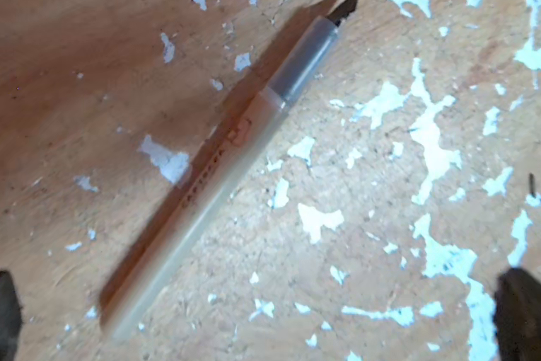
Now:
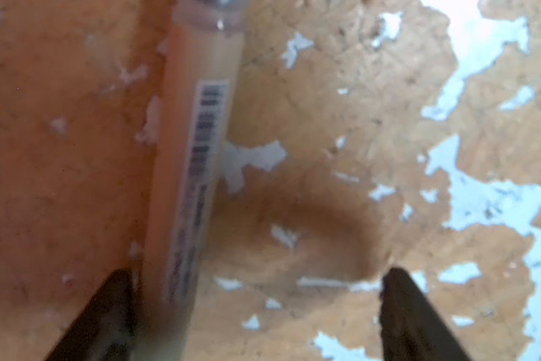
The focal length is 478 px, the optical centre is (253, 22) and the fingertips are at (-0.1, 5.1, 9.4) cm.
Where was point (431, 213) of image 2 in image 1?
[415, 264]
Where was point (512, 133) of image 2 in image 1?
[455, 215]
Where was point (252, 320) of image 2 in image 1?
[312, 338]
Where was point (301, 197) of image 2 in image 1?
[349, 248]
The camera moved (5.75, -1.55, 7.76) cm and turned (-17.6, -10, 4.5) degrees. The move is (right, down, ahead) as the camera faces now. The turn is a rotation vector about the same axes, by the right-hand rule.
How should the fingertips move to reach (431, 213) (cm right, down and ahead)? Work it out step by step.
Same point in image 1: (415, 264)
Lens distortion: small, but non-square pixels can throw off triangulation
Depth ≈ 10.0 cm
Right of the camera ≈ 3.7 cm
Down from the camera ≈ 3.7 cm
From the fingertips = (right, down, depth) - fingertips = (3.7, 3.7, 10.0) - (-0.1, 5.1, 9.4) = (3.8, -1.4, 0.6) cm
Would closing now pinch that exact spot? maybe
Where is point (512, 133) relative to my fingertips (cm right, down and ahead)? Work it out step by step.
Same point in image 1: (455, 215)
Lens distortion: small, but non-square pixels can throw off triangulation
Depth ≈ 9.6 cm
Right of the camera = (x - centre x) * depth / focal length = (512 - 253) * 9.6 / 478 = 5.2 cm
Down from the camera = (y - centre y) * depth / focal length = (133 - 22) * 9.6 / 478 = 2.2 cm
From the fingertips = (right, down, depth) - fingertips = (5.2, 2.2, 9.6) - (-0.1, 5.1, 9.4) = (5.3, -2.9, 0.2) cm
Would closing now pinch that exact spot? no
